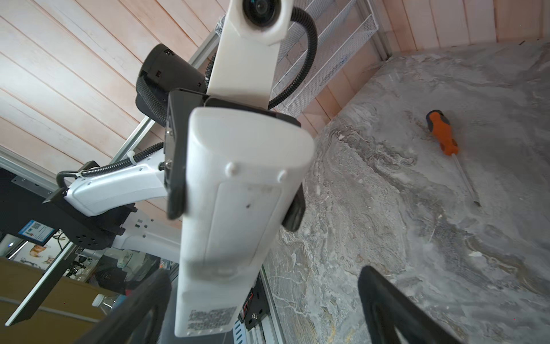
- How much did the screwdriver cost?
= Can't tell from the photo.
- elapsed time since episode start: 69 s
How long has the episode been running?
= 69 s
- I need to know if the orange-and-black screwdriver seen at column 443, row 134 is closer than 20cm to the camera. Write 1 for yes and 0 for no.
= 0
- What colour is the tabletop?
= It's grey with a marbled pattern.
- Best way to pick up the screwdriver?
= Grip it by the handle and keep the tip pointed away from people and cables.
